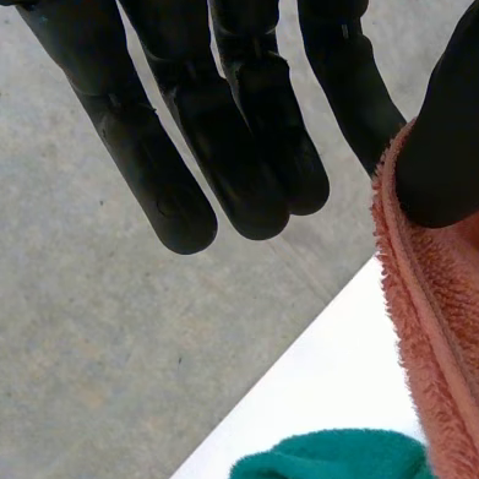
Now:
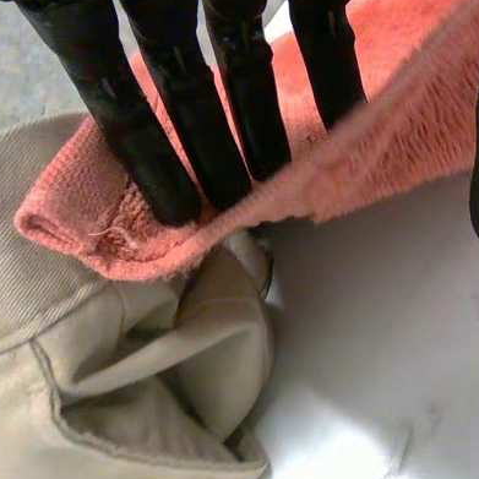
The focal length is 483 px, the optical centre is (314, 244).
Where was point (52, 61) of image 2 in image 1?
[146, 315]
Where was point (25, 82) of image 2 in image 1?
[118, 332]
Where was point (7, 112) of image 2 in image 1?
[97, 357]
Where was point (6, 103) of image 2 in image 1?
[98, 350]
